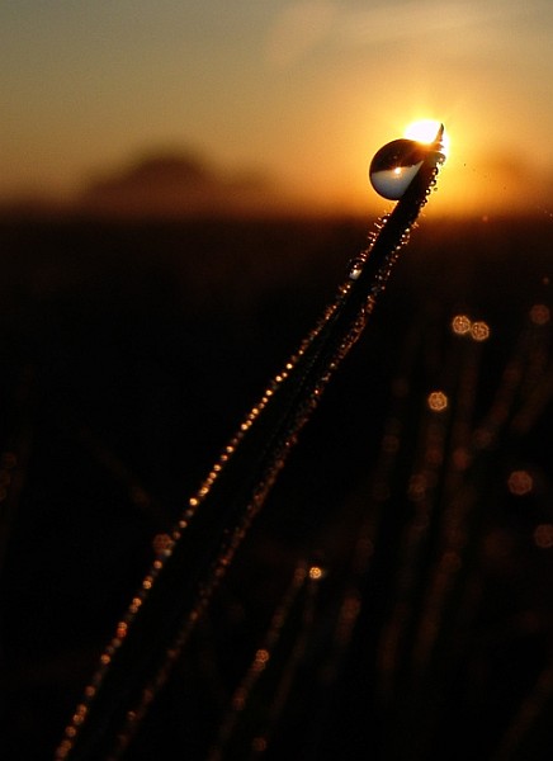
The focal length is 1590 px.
depth from camera for the point at x=175, y=578 -> 0.098 m, roughly.
If you measured straight from the thin plant stalk at pixel x=232, y=497 to the point at x=179, y=576 with a ruler, what would you get? -> They're about 0.007 m apart.
Is the camera closer to the thin plant stalk at pixel x=232, y=497 than to the point at x=296, y=603? (Y/N) -> Y.
